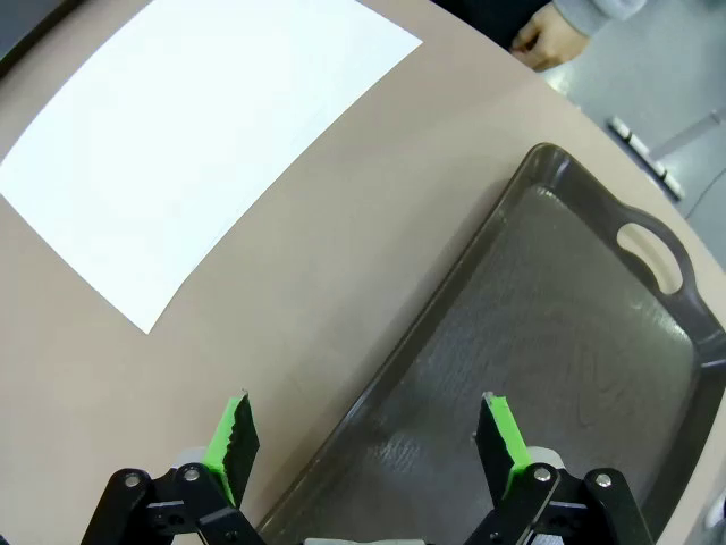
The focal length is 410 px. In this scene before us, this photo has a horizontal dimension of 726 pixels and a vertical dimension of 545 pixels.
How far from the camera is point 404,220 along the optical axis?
0.881 feet

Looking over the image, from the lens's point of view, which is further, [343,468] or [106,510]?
[343,468]

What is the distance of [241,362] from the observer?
23.7 centimetres

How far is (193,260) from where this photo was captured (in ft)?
0.798

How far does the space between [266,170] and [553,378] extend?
0.794 feet

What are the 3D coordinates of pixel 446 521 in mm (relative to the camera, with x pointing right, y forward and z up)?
(52, 231, -153)

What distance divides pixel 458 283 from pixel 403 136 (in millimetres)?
114

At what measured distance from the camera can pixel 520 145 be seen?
29.6 cm

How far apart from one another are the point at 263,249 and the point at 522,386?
19.2 cm

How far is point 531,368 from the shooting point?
25.9cm

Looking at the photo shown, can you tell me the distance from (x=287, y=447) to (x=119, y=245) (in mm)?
170

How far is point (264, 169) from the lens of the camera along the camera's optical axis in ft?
0.856

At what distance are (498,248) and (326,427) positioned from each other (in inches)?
6.44

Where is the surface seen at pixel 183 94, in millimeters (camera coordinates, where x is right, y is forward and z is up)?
(-136, 262, 142)

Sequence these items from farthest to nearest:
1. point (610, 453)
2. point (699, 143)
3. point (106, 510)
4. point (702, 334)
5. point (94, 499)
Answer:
point (699, 143) → point (702, 334) → point (610, 453) → point (94, 499) → point (106, 510)

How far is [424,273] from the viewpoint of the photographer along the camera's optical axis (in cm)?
26.4

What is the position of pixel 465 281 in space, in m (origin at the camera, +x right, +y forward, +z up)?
(0.064, 0.257, 0.003)

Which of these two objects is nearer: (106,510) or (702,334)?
(106,510)

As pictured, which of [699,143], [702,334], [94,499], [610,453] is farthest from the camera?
[699,143]

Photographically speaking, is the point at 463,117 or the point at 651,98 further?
the point at 651,98

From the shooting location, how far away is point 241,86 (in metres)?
0.270

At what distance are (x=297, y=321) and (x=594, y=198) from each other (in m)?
0.237

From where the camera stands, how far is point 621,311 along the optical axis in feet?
0.917
